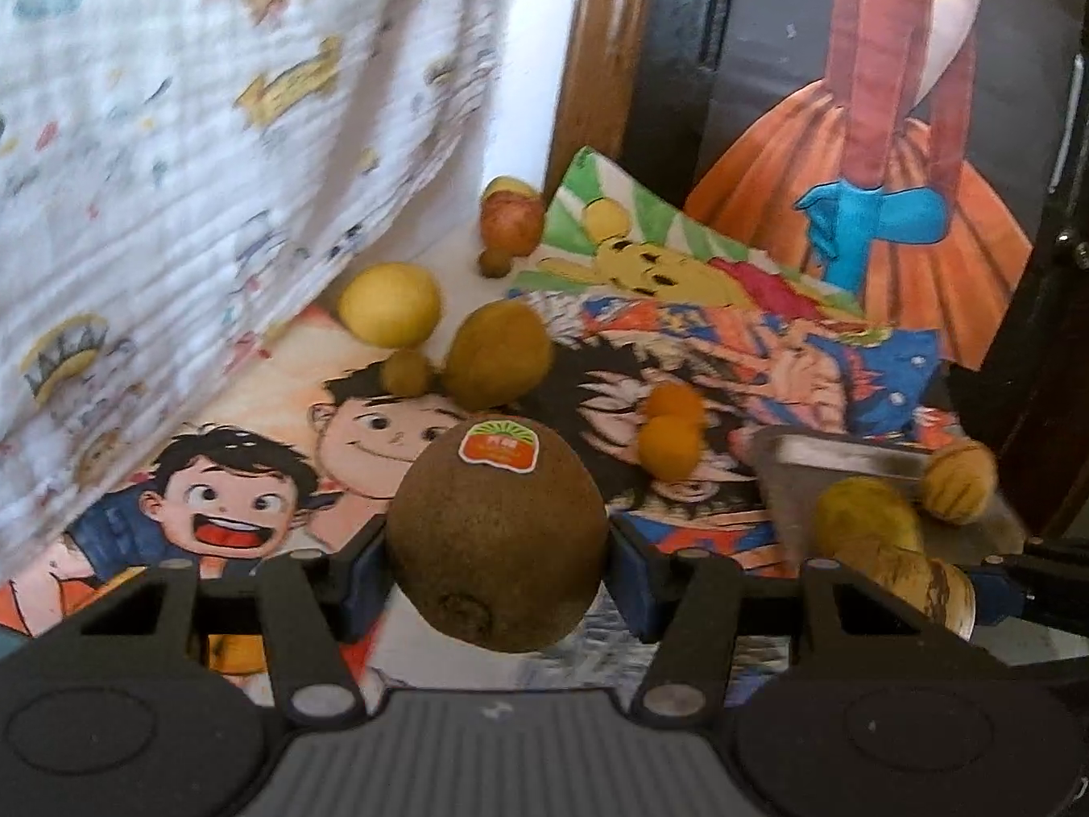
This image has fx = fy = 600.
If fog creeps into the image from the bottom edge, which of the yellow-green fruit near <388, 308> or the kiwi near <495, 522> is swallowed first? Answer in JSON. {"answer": "the kiwi"}
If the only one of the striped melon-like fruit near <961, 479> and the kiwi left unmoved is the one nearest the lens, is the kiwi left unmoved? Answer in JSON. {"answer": "yes"}
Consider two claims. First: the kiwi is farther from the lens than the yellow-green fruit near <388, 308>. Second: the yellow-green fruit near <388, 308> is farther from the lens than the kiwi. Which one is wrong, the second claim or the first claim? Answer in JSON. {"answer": "the first claim"}
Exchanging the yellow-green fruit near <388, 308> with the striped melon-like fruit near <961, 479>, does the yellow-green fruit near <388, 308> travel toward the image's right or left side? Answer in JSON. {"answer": "right"}
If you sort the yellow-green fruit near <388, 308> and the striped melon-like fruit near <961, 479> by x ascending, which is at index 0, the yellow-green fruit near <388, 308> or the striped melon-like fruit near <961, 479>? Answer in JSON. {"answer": "the yellow-green fruit"}
